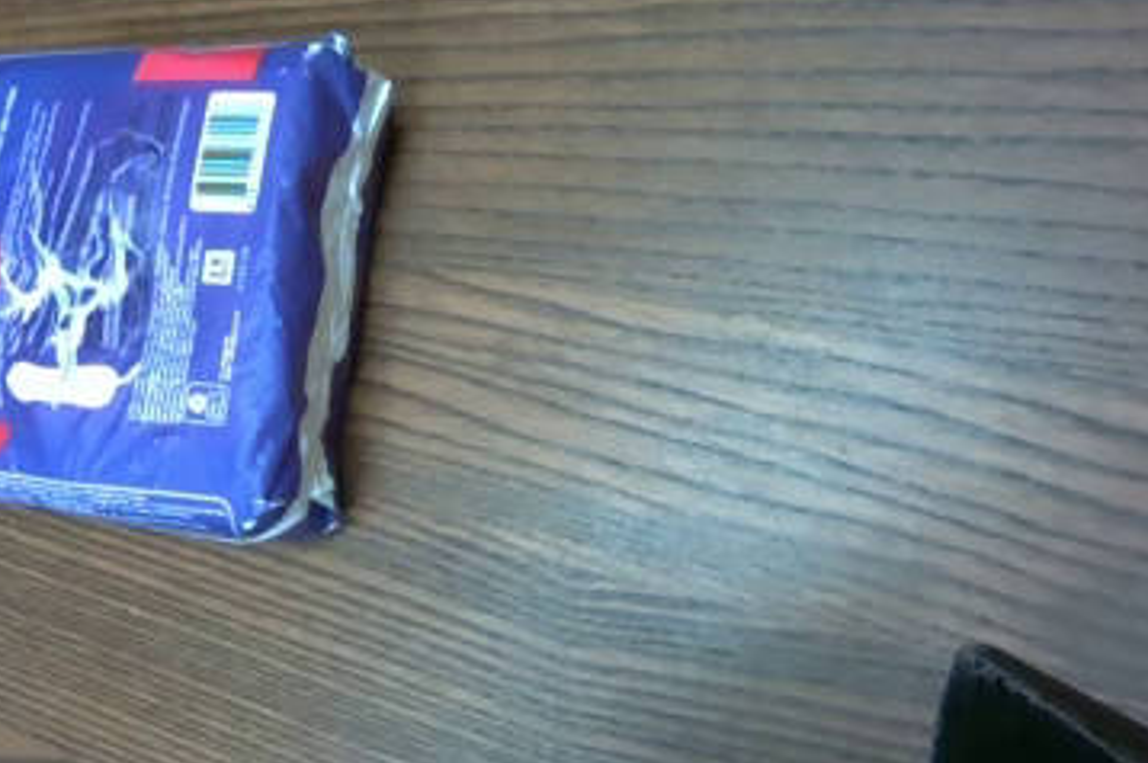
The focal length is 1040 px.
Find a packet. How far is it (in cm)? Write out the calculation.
Pixel: (133, 277)
Opposite edges: (103, 517), (158, 49)
Size in pixels = sqrt((158 - 103)^2 + (517 - 49)^2) = 471 px
True size ≈ 12.5 cm
Distance = focal length * true size / size in pixels = 1040 * 12.5 / 471 = 27.6 cm
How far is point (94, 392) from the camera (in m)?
0.262
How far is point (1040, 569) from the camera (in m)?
0.239
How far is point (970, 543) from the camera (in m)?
0.245
